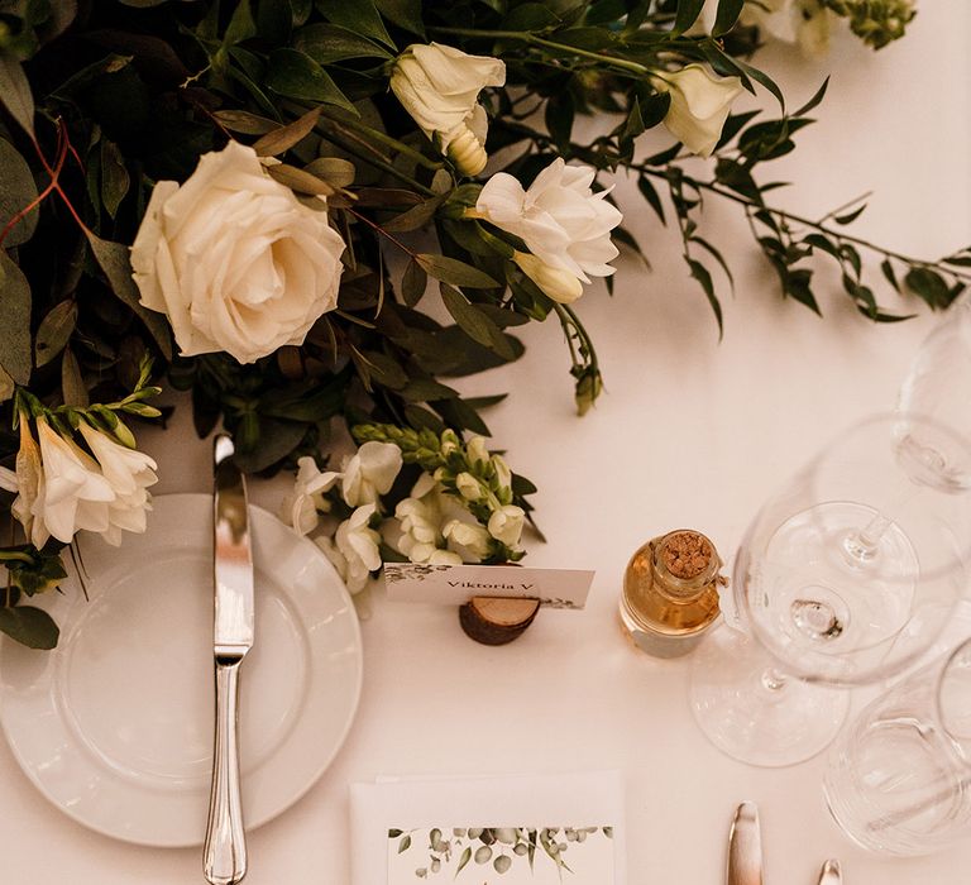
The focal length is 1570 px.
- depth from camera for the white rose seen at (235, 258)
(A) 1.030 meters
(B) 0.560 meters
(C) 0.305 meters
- B
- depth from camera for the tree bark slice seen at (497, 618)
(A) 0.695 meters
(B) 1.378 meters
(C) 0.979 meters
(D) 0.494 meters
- A
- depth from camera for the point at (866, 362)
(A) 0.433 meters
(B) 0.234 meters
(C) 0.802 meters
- C
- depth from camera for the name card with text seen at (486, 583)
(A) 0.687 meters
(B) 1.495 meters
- A
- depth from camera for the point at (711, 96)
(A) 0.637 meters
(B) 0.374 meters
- A
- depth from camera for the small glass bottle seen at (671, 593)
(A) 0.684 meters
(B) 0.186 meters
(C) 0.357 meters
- A
